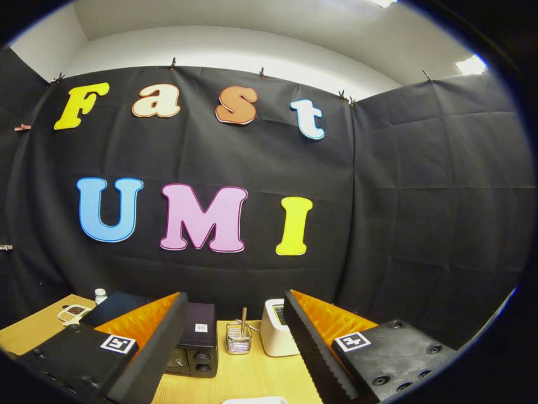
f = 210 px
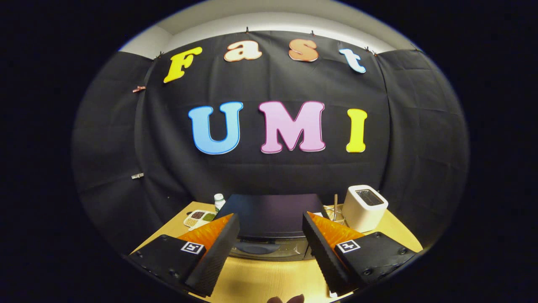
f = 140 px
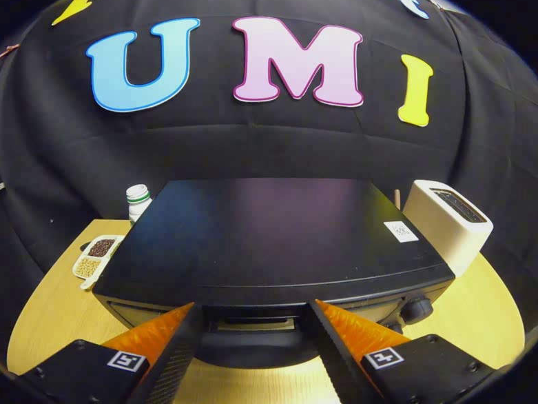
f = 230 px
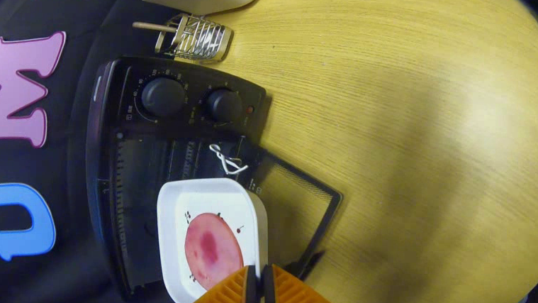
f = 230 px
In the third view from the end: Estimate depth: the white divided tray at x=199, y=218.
roughly 55.1cm
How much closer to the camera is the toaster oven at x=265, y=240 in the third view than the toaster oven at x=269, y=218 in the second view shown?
14.4cm
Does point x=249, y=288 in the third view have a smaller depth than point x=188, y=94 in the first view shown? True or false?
true
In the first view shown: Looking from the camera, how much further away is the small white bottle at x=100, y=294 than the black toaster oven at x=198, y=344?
roughly 13.8cm
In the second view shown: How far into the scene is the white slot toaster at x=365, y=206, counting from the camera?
roughly 38.7cm
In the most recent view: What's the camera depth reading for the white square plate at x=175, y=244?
roughly 22.2cm
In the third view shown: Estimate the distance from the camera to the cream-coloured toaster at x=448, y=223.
roughly 32.5cm
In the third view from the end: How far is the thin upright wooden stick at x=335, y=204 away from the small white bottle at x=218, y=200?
roughly 50.7cm
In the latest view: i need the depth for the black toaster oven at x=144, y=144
roughly 19.9cm
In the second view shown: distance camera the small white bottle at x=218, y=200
roughly 52.8cm
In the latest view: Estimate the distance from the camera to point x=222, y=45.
roughly 35.0cm
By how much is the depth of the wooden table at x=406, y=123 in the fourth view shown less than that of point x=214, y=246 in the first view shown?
63.2cm
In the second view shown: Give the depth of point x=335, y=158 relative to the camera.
roughly 76.4cm
